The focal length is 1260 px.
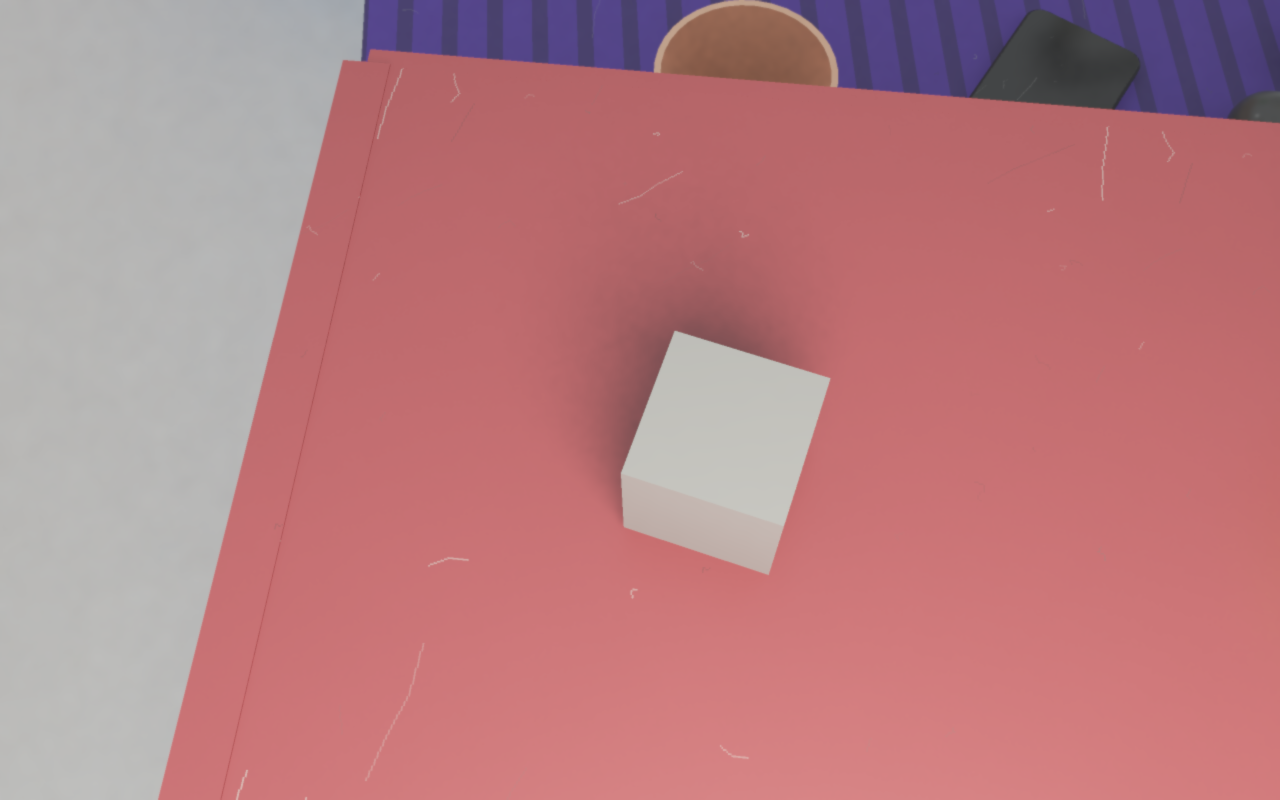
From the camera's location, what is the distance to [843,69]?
71.4 cm

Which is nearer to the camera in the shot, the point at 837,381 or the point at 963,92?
the point at 837,381

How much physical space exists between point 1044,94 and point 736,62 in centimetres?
19.0

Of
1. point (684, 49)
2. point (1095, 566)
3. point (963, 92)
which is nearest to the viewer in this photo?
point (1095, 566)

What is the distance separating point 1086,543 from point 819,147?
8.8 cm

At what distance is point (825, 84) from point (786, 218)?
1.228 ft

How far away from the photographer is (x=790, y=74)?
24.24 inches

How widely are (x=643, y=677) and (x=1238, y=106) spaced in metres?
0.599

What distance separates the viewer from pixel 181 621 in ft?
4.756

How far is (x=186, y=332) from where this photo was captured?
1.602 metres

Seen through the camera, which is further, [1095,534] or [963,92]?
[963,92]

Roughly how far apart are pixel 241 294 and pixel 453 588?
1507 mm

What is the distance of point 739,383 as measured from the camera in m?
0.193

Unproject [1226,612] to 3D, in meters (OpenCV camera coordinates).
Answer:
(0.094, 0.034, 0.203)

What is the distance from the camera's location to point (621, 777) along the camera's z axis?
0.634 ft

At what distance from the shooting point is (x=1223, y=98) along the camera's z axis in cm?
70.4

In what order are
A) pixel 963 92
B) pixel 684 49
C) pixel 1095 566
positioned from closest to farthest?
pixel 1095 566 → pixel 684 49 → pixel 963 92

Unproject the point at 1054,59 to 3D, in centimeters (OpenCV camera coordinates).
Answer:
(23.2, -19.0, 70.5)

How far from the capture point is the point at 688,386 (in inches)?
7.58

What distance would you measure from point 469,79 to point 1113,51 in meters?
0.564

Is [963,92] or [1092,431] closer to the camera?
[1092,431]

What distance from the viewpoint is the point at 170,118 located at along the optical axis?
5.699 ft

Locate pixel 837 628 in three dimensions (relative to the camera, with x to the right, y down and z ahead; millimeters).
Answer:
(32, 37, 203)
